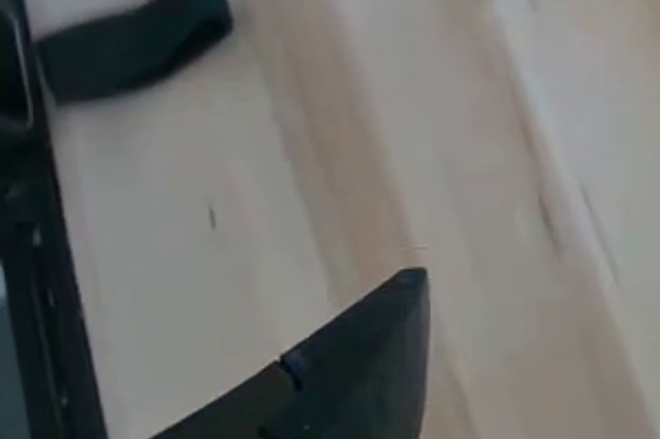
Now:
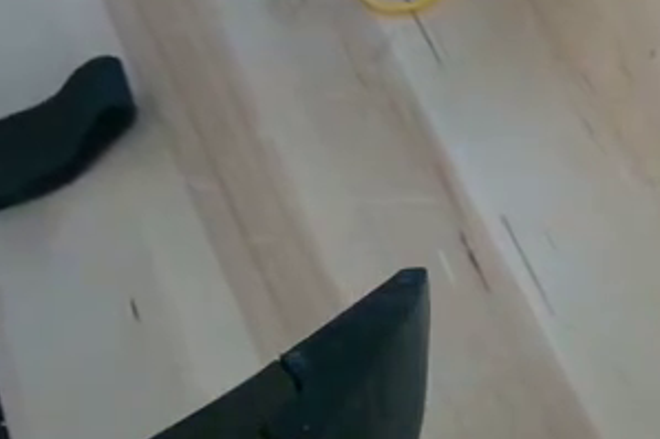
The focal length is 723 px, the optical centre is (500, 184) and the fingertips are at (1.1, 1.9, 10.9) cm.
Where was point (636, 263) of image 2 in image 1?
out of view
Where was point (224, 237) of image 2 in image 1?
[303, 159]
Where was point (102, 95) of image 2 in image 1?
[200, 7]
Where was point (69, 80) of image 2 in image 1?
out of view
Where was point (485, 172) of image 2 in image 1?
[571, 139]
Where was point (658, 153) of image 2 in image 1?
out of view
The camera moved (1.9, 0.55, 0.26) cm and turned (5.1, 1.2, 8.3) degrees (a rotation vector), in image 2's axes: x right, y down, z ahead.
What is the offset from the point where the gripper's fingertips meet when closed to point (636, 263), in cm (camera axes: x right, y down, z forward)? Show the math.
Match in image 1: out of view, so can't triangulate
Depth by eye ≈ 19.3 cm
Right of the camera = (x - centre x) × depth / focal length = (636 - 500) × 19.3 / 723 = 3.6 cm
Down from the camera = (y - centre y) × depth / focal length = (263 - 184) × 19.3 / 723 = 2.1 cm
From the fingertips = (right, down, depth) - fingertips = (3.6, 2.1, 19.3) - (1.1, 1.9, 10.9) = (2.5, 0.2, 8.4) cm
If I closed now, would that point be between the fingertips? no
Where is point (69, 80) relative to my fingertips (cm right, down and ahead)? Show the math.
Match in image 1: out of view, so can't triangulate
Depth by eye ≈ 20.8 cm
Right of the camera = (x - centre x) × depth / focal length = (69 - 500) × 20.8 / 723 = -12.4 cm
Down from the camera = (y - centre y) × depth / focal length = (80 - 184) × 20.8 / 723 = -3.0 cm
From the fingertips = (right, down, depth) - fingertips = (-12.4, -3.0, 20.8) - (1.1, 1.9, 10.9) = (-13.5, -4.9, 9.9) cm
If I closed now, would that point be between the fingertips? no
